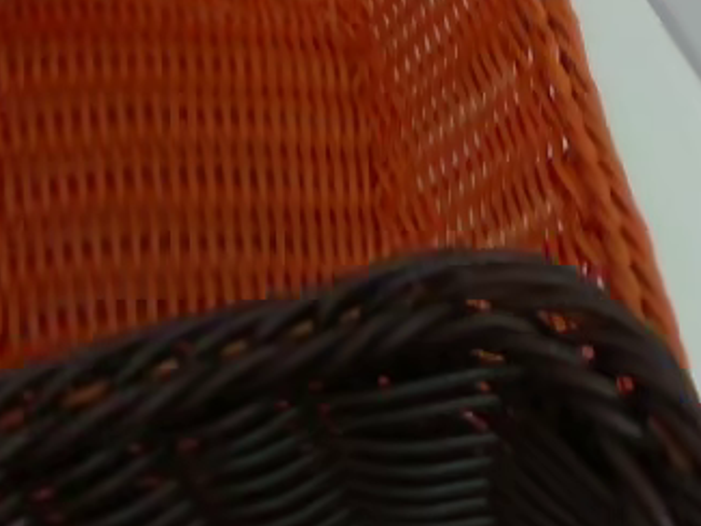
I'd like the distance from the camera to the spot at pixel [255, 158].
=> 17.0 inches.
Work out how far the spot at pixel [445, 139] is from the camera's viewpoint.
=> 17.0 inches.
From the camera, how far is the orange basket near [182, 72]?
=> 17.5 inches.
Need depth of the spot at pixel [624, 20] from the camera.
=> 20.9 inches.
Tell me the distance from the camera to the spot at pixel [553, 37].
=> 15.4 inches.
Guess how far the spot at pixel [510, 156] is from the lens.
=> 15.6 inches.
